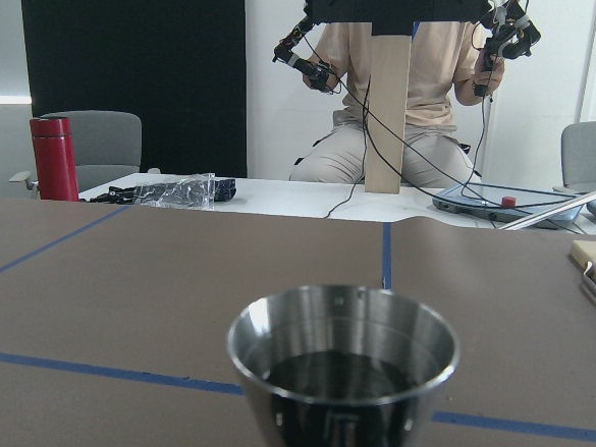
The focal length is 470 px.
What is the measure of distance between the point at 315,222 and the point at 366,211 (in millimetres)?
445

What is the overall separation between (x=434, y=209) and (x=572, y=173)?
116.4 centimetres

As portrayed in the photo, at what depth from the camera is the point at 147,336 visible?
1.247ft

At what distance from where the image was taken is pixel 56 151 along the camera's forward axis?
0.83 m

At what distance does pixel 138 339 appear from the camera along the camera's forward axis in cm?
37.5

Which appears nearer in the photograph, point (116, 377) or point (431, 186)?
point (116, 377)

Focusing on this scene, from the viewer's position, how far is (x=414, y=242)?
1.950 ft

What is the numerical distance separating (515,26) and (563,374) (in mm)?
1053

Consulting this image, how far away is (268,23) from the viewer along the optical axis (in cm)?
240.3

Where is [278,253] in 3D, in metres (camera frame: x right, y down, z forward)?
(-0.023, 0.035, 0.560)

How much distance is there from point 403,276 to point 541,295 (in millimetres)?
130

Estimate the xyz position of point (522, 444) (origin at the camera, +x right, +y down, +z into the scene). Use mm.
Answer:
(129, 128, 274)

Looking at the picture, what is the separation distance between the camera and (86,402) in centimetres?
30.3

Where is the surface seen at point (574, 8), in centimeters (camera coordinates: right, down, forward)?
(128.1, -99.8, 219.3)

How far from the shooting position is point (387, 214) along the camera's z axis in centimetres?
108.4

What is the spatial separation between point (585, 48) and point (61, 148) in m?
2.37

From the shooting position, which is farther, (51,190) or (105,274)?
(51,190)

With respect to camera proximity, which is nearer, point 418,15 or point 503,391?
point 503,391

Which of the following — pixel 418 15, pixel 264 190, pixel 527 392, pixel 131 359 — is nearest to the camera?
pixel 527 392

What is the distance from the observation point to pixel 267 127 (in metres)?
2.55

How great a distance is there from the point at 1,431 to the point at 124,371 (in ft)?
0.26

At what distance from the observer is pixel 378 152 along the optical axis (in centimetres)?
124.1

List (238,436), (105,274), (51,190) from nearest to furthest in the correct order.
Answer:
(238,436), (105,274), (51,190)
